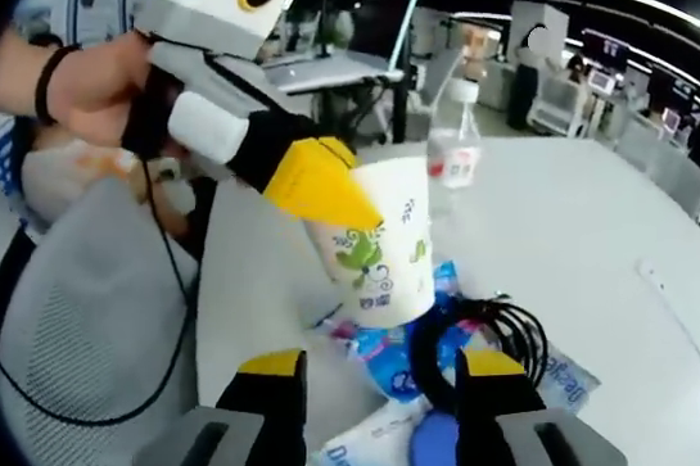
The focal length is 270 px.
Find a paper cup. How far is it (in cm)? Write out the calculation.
Position in the image: (380, 270)
Endpoints: (315, 247), (429, 240)
Span in the image = sqrt((429 - 315)^2 + (247 - 240)^2) = 114 px
Real span: about 5.6 cm
Depth = focal length * real span / span in the image = 270 * 5.6 / 114 = 13.3 cm
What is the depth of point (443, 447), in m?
0.140
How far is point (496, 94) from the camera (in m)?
3.316
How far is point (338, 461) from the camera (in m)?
0.126
